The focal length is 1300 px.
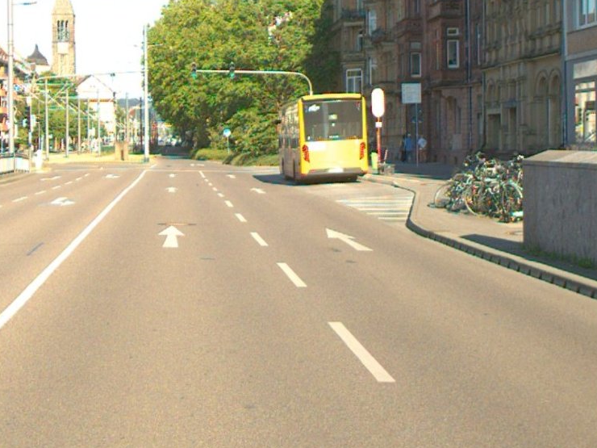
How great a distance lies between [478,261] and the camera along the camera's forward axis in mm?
18495

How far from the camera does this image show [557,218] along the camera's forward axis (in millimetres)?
17620

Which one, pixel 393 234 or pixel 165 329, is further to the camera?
pixel 393 234

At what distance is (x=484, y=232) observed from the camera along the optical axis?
22.6 metres

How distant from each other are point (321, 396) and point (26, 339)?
325 cm

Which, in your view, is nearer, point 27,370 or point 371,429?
point 371,429

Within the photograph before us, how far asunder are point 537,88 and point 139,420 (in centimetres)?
5238

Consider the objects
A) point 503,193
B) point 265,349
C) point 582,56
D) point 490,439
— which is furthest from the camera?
point 582,56

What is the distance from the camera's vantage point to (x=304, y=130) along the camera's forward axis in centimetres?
4900

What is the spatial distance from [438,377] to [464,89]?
6307 centimetres

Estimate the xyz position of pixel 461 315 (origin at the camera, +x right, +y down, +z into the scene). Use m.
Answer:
(1.55, 0.82, 12.59)

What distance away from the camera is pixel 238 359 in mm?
9748

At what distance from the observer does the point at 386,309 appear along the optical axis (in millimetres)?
12937

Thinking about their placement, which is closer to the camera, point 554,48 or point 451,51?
point 554,48

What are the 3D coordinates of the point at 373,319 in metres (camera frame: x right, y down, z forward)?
(0.69, 0.84, 12.30)

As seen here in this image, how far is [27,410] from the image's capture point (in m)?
7.72

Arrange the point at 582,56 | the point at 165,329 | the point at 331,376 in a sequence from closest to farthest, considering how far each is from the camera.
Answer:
the point at 331,376 → the point at 165,329 → the point at 582,56

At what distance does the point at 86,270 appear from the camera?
1633 cm

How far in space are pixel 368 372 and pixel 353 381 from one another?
0.49 metres

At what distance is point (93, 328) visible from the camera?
1120 cm

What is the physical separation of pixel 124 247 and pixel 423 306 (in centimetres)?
769

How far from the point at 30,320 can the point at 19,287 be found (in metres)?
2.69

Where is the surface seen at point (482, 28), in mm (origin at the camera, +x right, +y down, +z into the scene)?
(9512, -9632, 67624)
